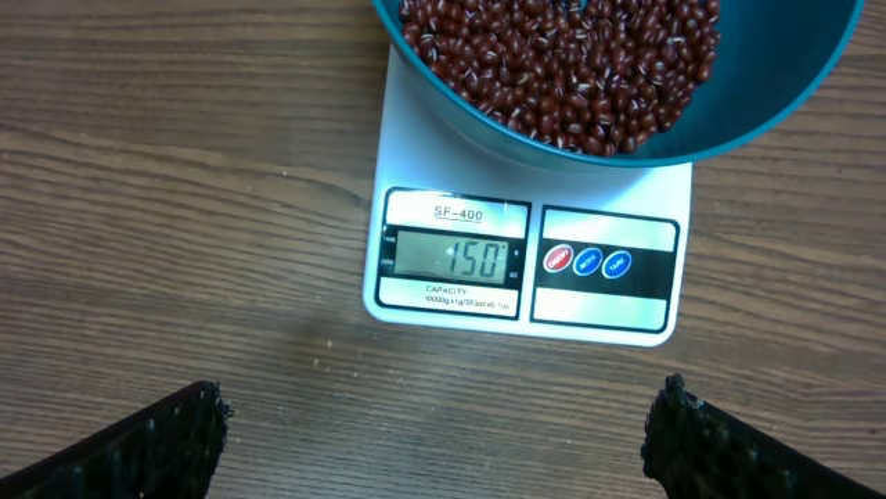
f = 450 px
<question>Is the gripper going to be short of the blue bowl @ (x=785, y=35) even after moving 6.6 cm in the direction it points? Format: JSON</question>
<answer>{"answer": true}</answer>
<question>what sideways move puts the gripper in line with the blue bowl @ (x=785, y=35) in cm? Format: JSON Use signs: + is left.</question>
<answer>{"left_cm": -12.4}</answer>
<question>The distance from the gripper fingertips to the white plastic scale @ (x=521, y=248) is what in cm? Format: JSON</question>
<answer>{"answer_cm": 12.7}</answer>
